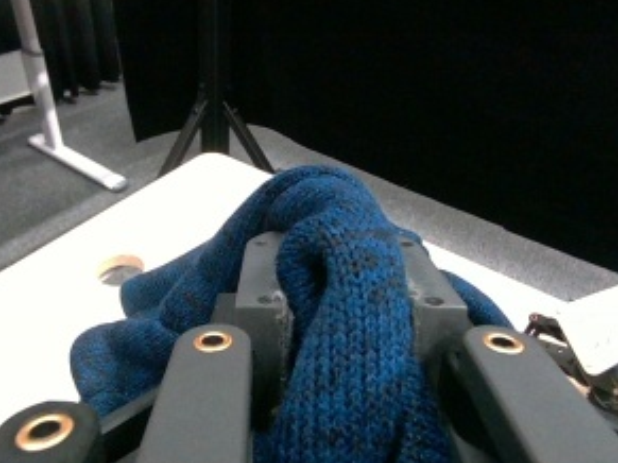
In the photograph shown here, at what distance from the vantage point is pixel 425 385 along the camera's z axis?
0.078 metres

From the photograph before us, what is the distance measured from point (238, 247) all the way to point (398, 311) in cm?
5.9

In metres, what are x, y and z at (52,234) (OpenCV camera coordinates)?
(-0.813, 0.010, 1.418)

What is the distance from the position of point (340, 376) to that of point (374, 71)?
1.494 m

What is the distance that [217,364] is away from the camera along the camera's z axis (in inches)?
2.64

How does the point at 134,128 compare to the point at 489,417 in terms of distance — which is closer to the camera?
the point at 489,417

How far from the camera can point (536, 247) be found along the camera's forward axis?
1.573m

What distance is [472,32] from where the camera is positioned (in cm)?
125.8

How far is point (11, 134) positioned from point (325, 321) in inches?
85.81

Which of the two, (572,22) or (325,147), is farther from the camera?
(325,147)

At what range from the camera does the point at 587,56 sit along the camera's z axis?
114.5cm

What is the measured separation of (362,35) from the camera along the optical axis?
4.675 ft

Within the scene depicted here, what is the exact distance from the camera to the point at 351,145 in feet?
5.415

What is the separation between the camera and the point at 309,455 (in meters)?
0.069

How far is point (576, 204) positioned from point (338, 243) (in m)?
1.458

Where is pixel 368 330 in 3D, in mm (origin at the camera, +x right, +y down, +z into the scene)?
(10, 16, 76)

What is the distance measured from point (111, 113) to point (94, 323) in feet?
6.347

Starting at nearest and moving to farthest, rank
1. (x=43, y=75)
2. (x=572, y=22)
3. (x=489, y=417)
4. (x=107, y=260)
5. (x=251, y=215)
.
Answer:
(x=489, y=417) → (x=251, y=215) → (x=107, y=260) → (x=572, y=22) → (x=43, y=75)

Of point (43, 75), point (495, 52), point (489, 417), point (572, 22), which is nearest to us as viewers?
point (489, 417)

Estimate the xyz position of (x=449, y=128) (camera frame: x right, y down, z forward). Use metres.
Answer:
(0.424, -0.312, 1.424)

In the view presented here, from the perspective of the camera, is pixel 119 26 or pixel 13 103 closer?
pixel 119 26

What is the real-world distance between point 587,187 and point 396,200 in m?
0.595

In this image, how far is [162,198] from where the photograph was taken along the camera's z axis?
561mm
